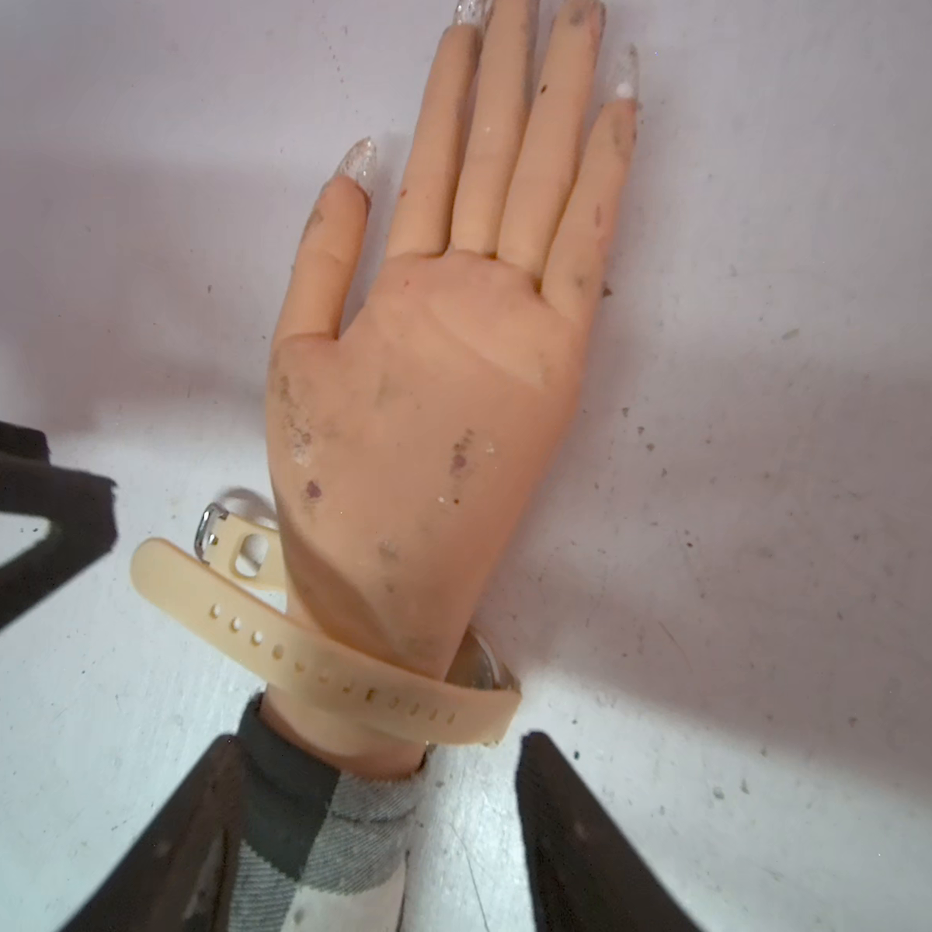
How far are the fingers' ends from the mannequin at (419, 404)? Roughly is fine. Write numbers in words.
Three inches.

Along the gripper's axis, how far is the watch at (315, 662) ahead of the jaws? Roughly is fine. Write numbers in words.
One inch.

does the sleeve at (315, 840) fall within 1 inch of gripper tips
Answer yes or no.
No.

Which way to the watch at (315, 662) from the tool tip, left or right?
Left.

